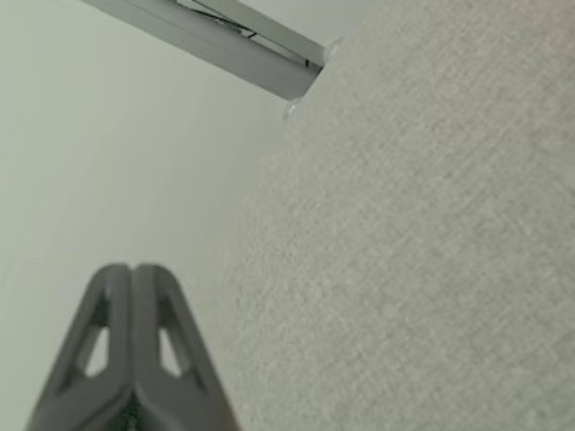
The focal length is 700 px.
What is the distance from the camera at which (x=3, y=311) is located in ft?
2.706

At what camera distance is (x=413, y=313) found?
24.4 centimetres

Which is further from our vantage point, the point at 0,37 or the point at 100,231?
the point at 100,231

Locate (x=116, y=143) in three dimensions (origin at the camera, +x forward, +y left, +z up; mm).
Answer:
(724, 180, 78)

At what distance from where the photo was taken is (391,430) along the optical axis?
9.01 inches

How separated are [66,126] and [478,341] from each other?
576 mm

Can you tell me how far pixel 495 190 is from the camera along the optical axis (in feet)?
0.775

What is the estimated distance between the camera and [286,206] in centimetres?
36.5

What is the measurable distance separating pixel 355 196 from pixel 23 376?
2.419 ft

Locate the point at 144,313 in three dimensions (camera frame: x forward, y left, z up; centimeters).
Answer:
(8.4, 1.8, -1.2)

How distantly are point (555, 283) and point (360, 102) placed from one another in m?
0.164

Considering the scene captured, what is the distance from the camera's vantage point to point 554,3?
25.4 cm

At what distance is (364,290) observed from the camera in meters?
0.271

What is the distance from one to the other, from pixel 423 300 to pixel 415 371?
2.4cm

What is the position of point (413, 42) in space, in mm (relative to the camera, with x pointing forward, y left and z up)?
(326, -53, 76)

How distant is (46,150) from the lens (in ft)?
2.334

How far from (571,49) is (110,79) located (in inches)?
20.59

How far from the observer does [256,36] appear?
0.697 metres

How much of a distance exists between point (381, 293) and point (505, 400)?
2.75 inches
